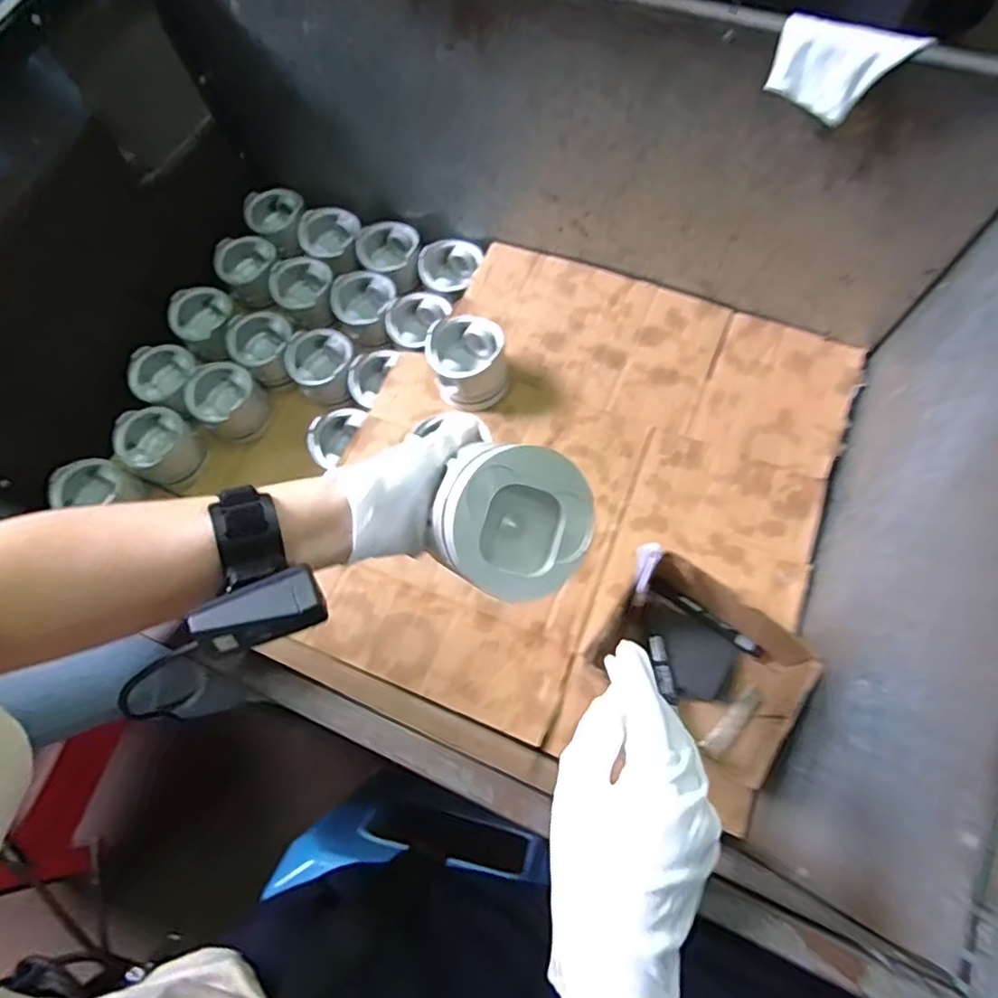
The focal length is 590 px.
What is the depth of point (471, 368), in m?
0.80
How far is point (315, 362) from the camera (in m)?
0.92
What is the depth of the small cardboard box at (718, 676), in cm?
66.4
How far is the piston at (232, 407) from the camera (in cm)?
95.3
